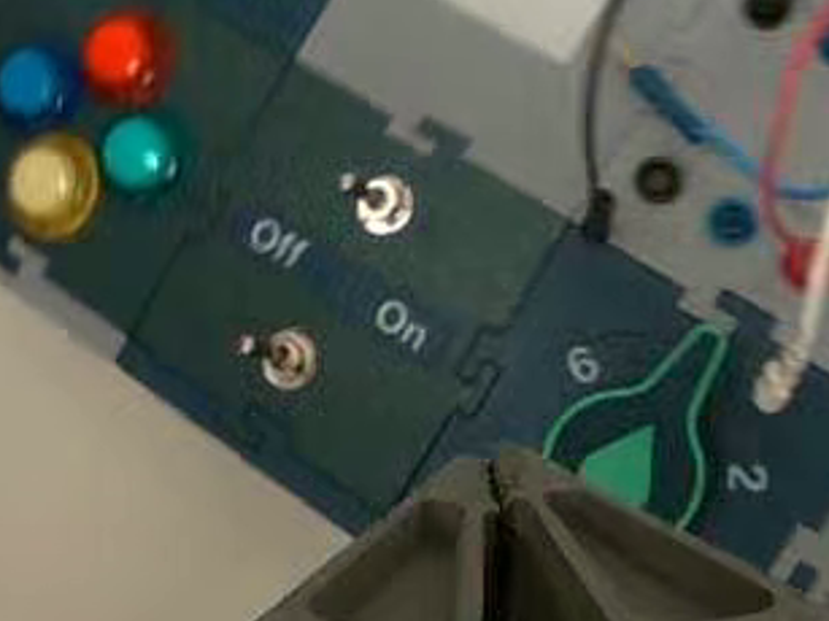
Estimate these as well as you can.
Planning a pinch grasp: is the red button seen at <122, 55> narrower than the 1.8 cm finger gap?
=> No
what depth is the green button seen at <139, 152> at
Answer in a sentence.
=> From the look of it, the green button seen at <139, 152> is 35.1 cm from the camera.
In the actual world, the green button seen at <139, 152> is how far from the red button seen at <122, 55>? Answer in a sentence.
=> In the real scene, the green button seen at <139, 152> and the red button seen at <122, 55> are separated by 3.2 cm, point to point.
